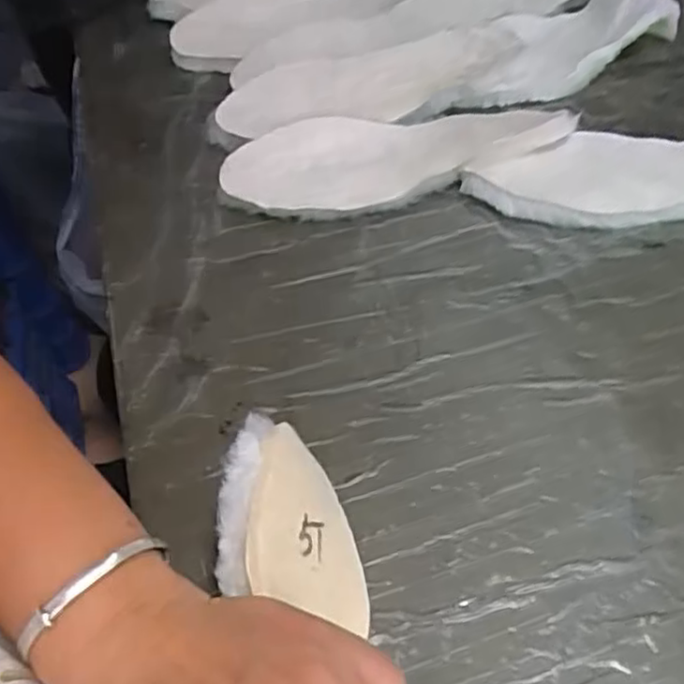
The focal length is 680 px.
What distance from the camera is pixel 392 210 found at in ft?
1.677

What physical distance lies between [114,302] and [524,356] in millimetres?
277

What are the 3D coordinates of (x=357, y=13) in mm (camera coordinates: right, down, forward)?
(15, -313, 652)

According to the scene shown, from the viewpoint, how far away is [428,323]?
0.451 m

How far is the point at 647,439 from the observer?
0.392 meters

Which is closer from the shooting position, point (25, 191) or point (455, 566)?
point (455, 566)

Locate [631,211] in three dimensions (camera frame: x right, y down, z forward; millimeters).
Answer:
(208, -94, 493)

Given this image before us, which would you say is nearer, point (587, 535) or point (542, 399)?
point (587, 535)

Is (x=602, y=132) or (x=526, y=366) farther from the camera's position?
(x=602, y=132)

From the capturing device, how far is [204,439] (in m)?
0.404

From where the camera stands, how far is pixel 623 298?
0.461 meters

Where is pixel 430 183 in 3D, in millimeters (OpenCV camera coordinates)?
(67, -119, 515)

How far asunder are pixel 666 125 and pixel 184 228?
0.401 meters

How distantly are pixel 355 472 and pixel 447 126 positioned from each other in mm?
308

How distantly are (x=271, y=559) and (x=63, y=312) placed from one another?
3.562ft

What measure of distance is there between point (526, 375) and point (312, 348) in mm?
135

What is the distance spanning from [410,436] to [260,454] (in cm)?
11.4

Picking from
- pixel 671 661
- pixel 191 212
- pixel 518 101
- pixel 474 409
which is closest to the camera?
pixel 671 661

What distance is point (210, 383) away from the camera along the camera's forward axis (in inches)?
16.90

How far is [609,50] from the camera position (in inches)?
23.06

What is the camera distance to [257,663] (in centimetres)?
22.1

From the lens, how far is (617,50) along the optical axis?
588 mm

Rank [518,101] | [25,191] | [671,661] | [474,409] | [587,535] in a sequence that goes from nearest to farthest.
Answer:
[671,661] → [587,535] → [474,409] → [518,101] → [25,191]
